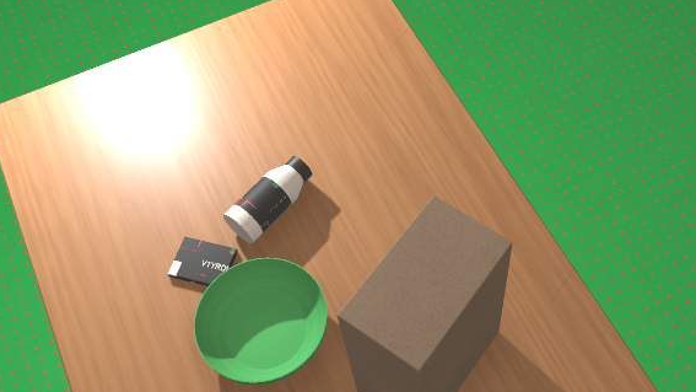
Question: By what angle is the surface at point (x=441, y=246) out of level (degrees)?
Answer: 0 degrees

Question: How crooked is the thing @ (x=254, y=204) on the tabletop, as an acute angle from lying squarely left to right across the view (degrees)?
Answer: 49 degrees

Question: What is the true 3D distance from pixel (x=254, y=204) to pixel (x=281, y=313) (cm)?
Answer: 12 centimeters

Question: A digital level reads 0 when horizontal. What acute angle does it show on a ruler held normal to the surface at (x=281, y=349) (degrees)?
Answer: 90 degrees

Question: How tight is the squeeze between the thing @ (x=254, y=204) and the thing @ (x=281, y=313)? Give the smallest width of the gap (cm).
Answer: 3 centimeters

